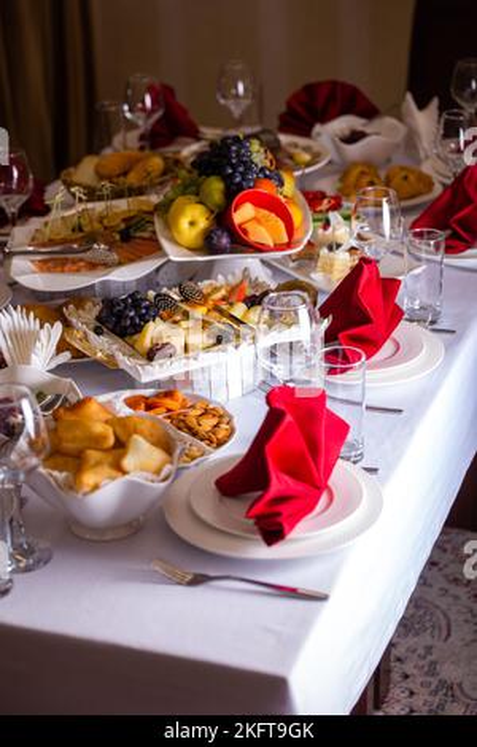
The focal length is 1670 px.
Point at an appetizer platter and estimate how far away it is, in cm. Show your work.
Position in the image: (86, 245)
Edge pixels: (11, 261), (155, 231)
Span in the image = sqrt((155 - 11)^2 + (261 - 231)^2) = 147 px
Physical span: about 24.1 cm
Depth = focal length * physical span / span in the image = 1670 * 24.1 / 147 = 273.8 cm
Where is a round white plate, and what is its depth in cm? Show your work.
Position in the image: (259, 549)
Edge pixels: (170, 526), (377, 518)
Span in the image = sqrt((377 - 170)^2 + (526 - 518)^2) = 207 px
Physical span: about 24.1 cm
Depth = focal length * physical span / span in the image = 1670 * 24.1 / 207 = 194.4 cm
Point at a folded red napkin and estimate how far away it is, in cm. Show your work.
Position in the image: (286, 461)
Edge pixels: (259, 531), (321, 391)
Span in the image = sqrt((321 - 259)^2 + (531 - 391)^2) = 153 px
Physical span: about 18.1 cm
Depth = focal length * physical span / span in the image = 1670 * 18.1 / 153 = 197.6 cm
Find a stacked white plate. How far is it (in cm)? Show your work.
Position in the image: (240, 531)
Edge pixels: (166, 515), (379, 514)
Span in the image = sqrt((379 - 166)^2 + (515 - 514)^2) = 213 px
Physical span: about 25.1 cm
Depth = focal length * physical span / span in the image = 1670 * 25.1 / 213 = 196.8 cm
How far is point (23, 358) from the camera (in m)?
2.334
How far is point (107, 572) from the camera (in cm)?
192.5
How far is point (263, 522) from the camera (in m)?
1.908
